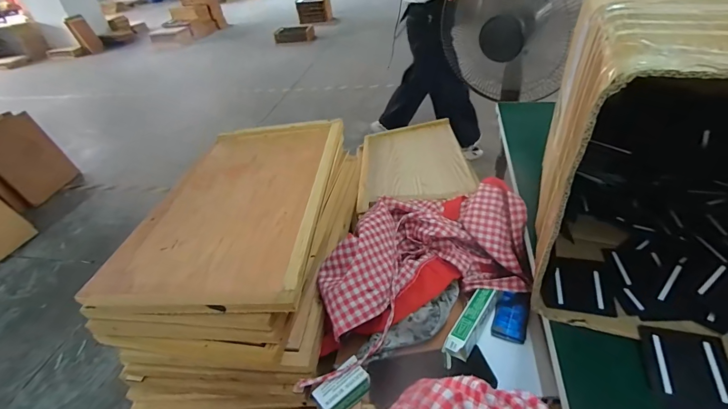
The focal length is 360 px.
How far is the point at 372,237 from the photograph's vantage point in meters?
0.559

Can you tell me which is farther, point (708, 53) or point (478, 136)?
point (478, 136)

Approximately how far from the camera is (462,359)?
19.94 inches

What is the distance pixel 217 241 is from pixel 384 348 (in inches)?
12.34

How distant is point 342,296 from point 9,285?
2097mm

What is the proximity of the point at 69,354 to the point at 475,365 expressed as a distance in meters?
1.609

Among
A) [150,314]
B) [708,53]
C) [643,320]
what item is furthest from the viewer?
[150,314]

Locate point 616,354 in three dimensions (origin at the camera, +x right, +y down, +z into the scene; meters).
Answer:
(0.303, 0.180, 0.431)

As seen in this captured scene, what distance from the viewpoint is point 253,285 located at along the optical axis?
19.44 inches

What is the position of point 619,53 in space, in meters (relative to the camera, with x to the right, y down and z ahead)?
(0.211, -0.124, 0.296)

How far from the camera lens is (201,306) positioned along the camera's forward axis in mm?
470

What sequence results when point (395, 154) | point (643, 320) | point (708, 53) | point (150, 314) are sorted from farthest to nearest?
point (395, 154) > point (150, 314) > point (643, 320) > point (708, 53)

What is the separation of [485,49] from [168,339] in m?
1.024

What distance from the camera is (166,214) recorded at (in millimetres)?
649

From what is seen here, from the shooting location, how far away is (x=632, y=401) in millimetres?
396

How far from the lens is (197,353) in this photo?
51.4cm

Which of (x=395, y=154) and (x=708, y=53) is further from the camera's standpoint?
(x=395, y=154)

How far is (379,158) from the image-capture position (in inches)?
45.68

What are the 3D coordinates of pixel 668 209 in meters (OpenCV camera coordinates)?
(0.449, 0.008, 0.531)

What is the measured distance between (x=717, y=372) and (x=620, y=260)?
165 mm

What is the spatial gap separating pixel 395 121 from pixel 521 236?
178.3 centimetres

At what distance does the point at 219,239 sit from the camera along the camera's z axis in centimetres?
58.4

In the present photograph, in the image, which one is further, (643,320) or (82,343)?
(82,343)
